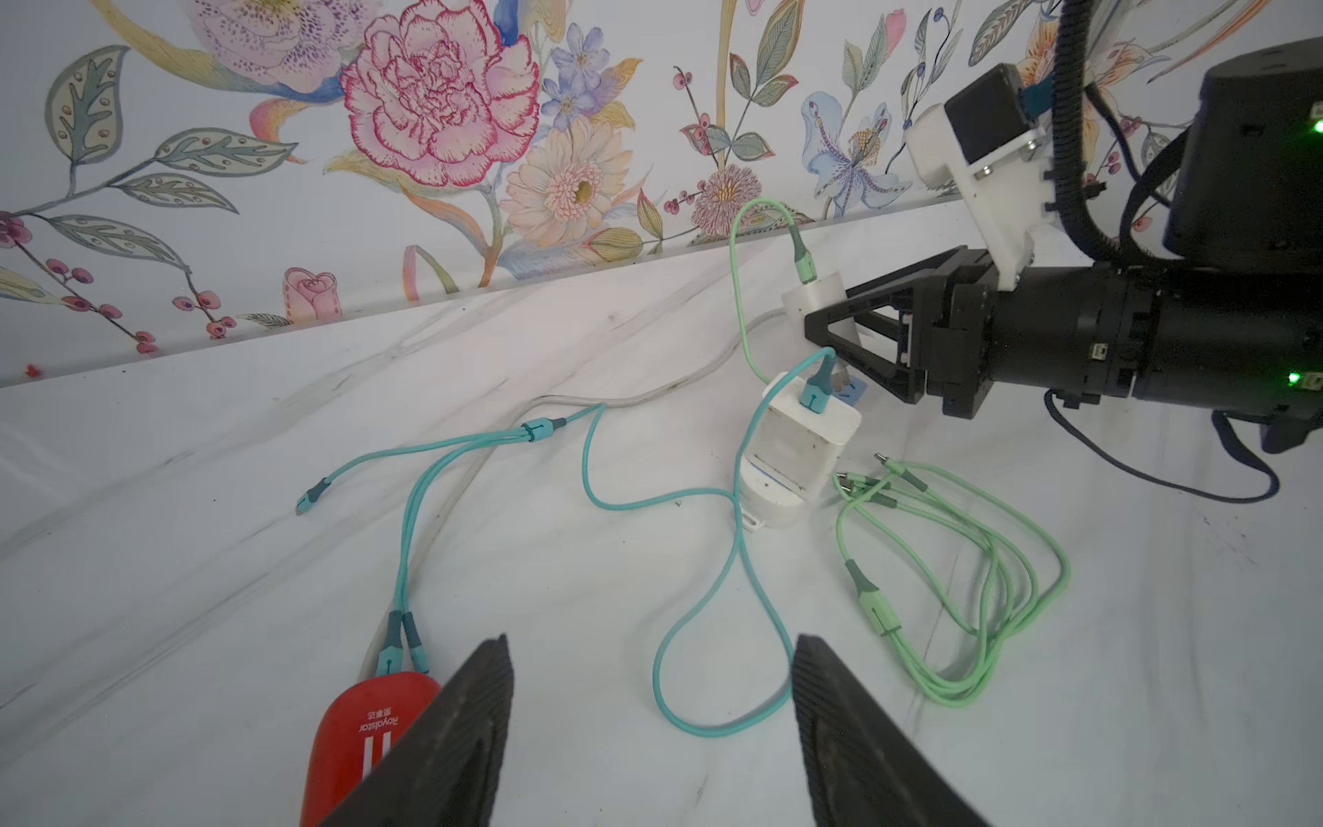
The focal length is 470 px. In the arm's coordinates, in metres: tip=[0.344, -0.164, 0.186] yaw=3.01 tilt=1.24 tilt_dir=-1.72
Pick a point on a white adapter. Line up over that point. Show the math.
White adapter: at (796, 443)
Going straight down, the gripper lands at: (641, 789)
Offset right in the picture ≈ 0.087 m
Offset up in the picture ≈ 0.144 m
Picture right, in the arm's axes = (cos(yaw), sin(yaw)) = (cos(3.01), sin(3.01)) = (-0.991, 0.131)
Picture up, in the arm's axes = (-sin(yaw), cos(yaw)) = (-0.131, -0.991)
Move = offset right · picture right + offset up · picture up = 0.087 · (-0.991, 0.131) + 0.144 · (-0.131, -0.991) = (-0.105, -0.131) m
Target = tip + move = (0.344, -0.164) + (-0.105, -0.131) = (0.239, -0.295) m
Distance to move = √((-0.105)² + (-0.131)²) = 0.168 m
Lined up before the move (within 0.02 m)? 0.168 ≥ 0.02, so no
